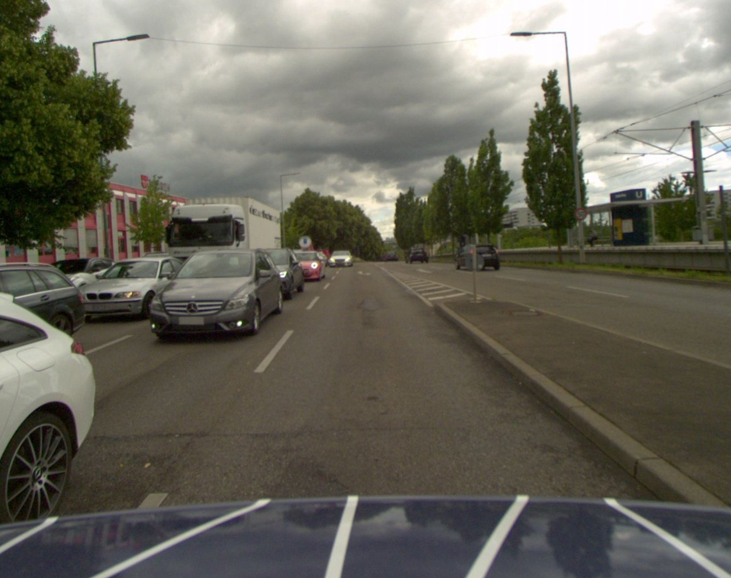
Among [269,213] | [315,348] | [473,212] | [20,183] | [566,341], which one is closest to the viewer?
[566,341]

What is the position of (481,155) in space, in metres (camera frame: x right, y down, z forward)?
(8.58, -9.89, 36.53)

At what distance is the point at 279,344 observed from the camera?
28.5ft

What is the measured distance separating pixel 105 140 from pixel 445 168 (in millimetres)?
35655

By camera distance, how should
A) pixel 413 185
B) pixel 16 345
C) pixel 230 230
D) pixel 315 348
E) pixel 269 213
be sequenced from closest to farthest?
pixel 16 345 → pixel 315 348 → pixel 230 230 → pixel 269 213 → pixel 413 185

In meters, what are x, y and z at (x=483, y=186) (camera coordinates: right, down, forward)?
(8.61, -7.53, 36.35)

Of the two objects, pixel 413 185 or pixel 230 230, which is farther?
pixel 413 185

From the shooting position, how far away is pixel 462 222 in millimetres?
42001

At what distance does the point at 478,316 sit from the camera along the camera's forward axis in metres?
10.2

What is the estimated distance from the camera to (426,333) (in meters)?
9.23

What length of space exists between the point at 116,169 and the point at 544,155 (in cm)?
2025

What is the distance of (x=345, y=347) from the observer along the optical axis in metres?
8.20

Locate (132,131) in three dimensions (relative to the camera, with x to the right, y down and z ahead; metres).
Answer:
(-8.47, -5.73, 17.64)

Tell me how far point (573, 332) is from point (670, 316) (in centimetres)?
331

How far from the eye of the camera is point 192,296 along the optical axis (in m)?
8.34

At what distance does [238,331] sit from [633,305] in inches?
362

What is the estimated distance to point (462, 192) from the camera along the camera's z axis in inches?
1691

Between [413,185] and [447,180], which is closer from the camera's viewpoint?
[447,180]

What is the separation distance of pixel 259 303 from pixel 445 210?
130ft

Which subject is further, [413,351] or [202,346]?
[202,346]

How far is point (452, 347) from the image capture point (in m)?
7.96

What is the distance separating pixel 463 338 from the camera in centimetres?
833

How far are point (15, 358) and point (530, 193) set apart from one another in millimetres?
26631
